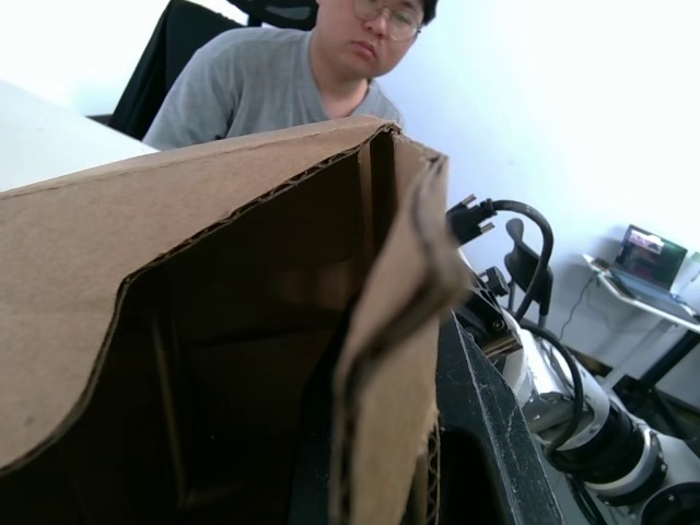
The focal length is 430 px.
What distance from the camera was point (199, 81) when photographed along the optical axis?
32.15 inches

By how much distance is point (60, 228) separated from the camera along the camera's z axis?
0.061 meters

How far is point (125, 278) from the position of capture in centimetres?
5.5

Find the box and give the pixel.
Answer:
(164, 273)

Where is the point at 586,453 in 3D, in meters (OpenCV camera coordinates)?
(0.167, 0.136, 0.298)

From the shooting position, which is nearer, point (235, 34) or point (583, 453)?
point (583, 453)

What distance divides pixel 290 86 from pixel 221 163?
834 mm

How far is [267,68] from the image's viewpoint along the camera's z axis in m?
0.811

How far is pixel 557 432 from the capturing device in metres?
0.289

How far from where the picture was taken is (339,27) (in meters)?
0.733

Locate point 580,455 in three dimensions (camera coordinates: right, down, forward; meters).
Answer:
(0.163, 0.138, 0.299)

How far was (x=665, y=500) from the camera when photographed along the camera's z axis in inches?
11.66

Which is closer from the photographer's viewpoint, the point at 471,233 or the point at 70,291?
the point at 70,291

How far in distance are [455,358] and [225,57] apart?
86.2 cm

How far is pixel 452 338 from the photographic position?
7.7cm

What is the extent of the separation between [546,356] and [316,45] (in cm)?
70.0

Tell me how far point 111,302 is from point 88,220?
15 millimetres

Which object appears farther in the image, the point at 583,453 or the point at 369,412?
the point at 583,453
